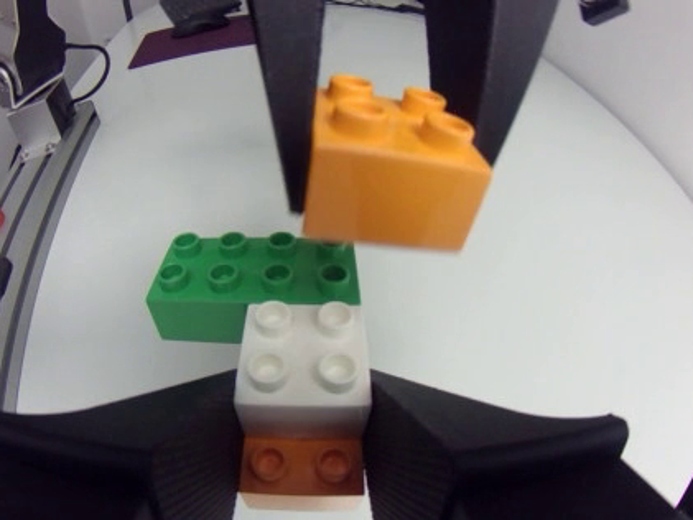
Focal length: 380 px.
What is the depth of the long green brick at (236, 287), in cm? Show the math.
True size: about 6.5 cm
Edges: (150, 287), (358, 287)
Apparent size = 358 - 150 = 208 px
Distance = focal length * true size / apparent size = 380 * 6.5 / 208 = 11.9 cm
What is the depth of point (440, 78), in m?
0.085
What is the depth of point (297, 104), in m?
0.060
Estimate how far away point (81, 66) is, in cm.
178.9
